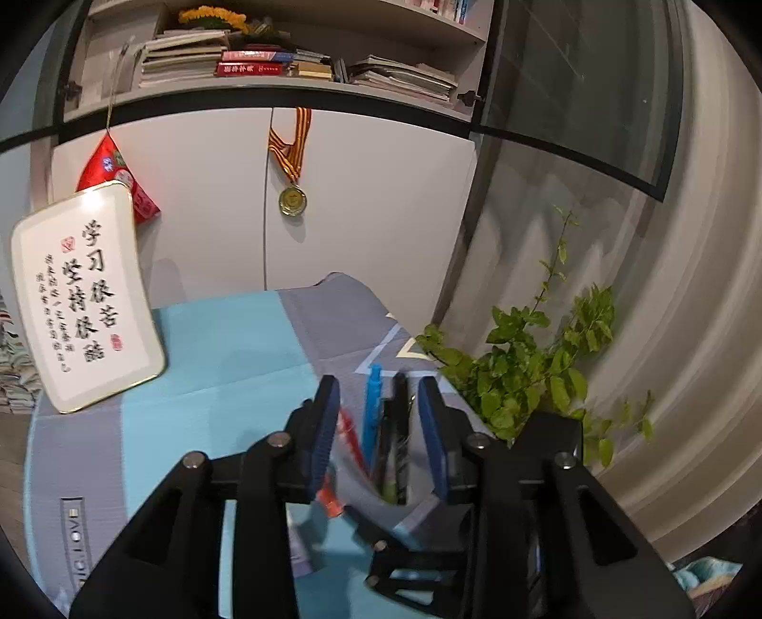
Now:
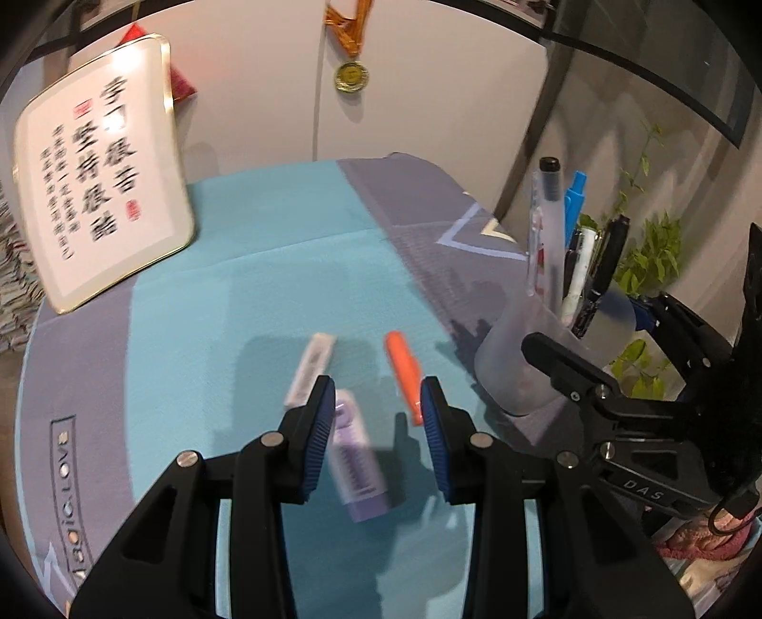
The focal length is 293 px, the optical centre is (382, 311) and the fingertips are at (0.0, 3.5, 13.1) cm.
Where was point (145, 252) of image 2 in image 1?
[128, 376]
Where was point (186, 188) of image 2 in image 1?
[156, 329]
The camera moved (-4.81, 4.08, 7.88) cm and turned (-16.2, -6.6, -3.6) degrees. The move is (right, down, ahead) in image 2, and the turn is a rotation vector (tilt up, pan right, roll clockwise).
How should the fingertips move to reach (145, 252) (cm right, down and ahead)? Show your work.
Match in image 1: (128, 376)
Lens distortion: too large to triangulate
Depth ~ 20.4 cm
Right of the camera ~ -22.4 cm
Down from the camera ~ -5.5 cm
From the fingertips = (right, down, depth) - fingertips = (-22.4, -5.5, 20.4) - (0.0, 3.5, 13.1) = (-22.4, -9.0, 7.3) cm
Is that point where the fingertips would close? no
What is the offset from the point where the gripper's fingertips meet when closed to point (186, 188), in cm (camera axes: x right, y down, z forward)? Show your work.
Match in image 1: (156, 329)
Lens distortion: too large to triangulate
Depth ~ 21.4 cm
Right of the camera ~ -18.7 cm
Down from the camera ~ -11.6 cm
From the fingertips = (right, down, depth) - fingertips = (-18.7, -11.6, 21.4) - (0.0, 3.5, 13.1) = (-18.7, -15.1, 8.3) cm
Is that point where the fingertips would close? no
